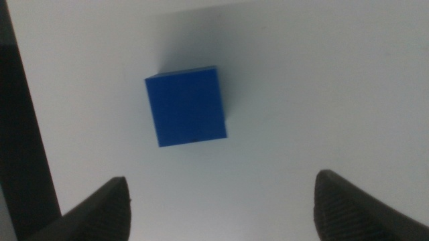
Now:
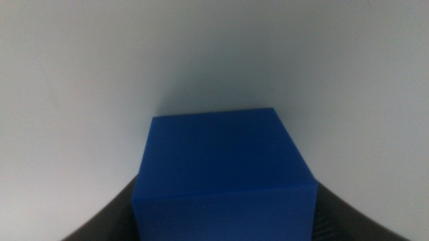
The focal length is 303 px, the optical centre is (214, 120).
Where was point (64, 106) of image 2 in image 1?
[127, 84]
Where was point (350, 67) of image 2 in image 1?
[265, 66]
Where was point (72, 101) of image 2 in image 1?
[131, 81]
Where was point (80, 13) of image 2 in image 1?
[139, 41]
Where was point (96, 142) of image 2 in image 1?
[139, 104]
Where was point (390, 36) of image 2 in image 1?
[283, 49]
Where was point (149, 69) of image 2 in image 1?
[166, 66]
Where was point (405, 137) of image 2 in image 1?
[308, 107]
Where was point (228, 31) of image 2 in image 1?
[202, 48]
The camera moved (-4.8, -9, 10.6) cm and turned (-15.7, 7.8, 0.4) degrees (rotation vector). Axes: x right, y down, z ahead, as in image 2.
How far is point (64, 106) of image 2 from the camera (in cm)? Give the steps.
Match in image 1: (127, 84)
Lens distortion: small
Corrected for the turn = (127, 84) rotated by (15.7, -7.8, -0.4) degrees = (71, -9)
Shift in y = -9 − 106 = -115 px
Pixels from centre = -9 − 120 = -129 px
Depth = (focal length × move down − pixels from centre × move ahead) ÷ shift = (303 × (-9) − (-129) × 10.6) ÷ (-115) = (-2727 − (-1367.4)) ÷ (-115) = -1359.6 ÷ (-115) = 11.8 cm
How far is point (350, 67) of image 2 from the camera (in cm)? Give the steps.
Match in image 1: (265, 66)
Lens distortion: small
Corrected for the turn = (265, 66) rotated by (15.7, -7.8, -0.4) degrees = (225, -25)
Shift in x = 225 − 350 = -125 px
Pixels from centre = 225 − 214 = 11 px
Depth = (focal length × move right − pixels from centre × move ahead) ÷ shift = (303 × (-4.8) − 11 × 10.6) ÷ (-125) = (-1454.4 − 116.6) ÷ (-125) = -1571 ÷ (-125) = 12.6 cm
